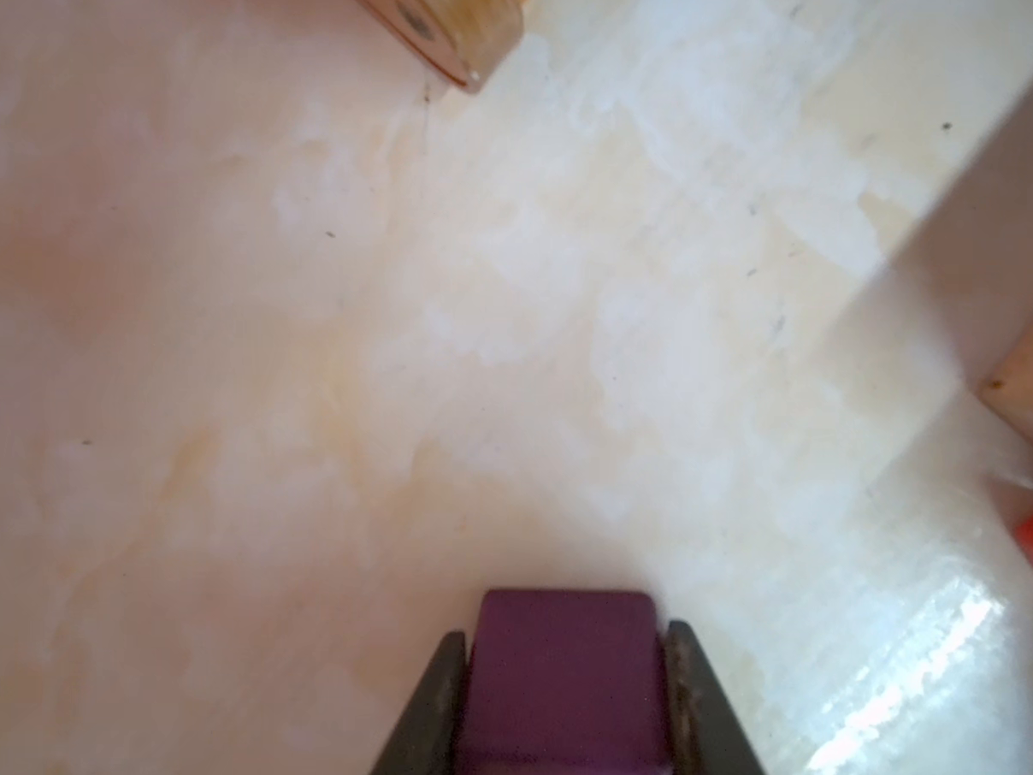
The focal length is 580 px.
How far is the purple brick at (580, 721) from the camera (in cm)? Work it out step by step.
Actual size ≈ 2.8 cm
Opposite edges: (462, 721), (665, 721)
Size in the image = 665 − 462 = 203 px
Distance = focal length × actual size ÷ size in the image = 580 × 2.8 ÷ 203 = 8.0 cm
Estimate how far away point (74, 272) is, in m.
0.108
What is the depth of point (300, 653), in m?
0.103
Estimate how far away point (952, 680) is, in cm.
9.5
